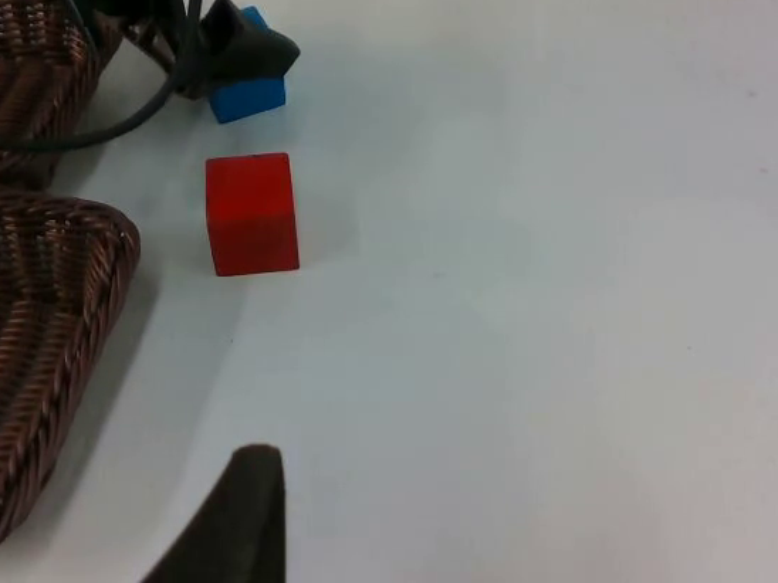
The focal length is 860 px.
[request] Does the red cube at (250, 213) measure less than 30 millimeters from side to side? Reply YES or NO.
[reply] NO.
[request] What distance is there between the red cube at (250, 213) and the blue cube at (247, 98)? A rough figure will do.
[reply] Approx. 141 millimeters.
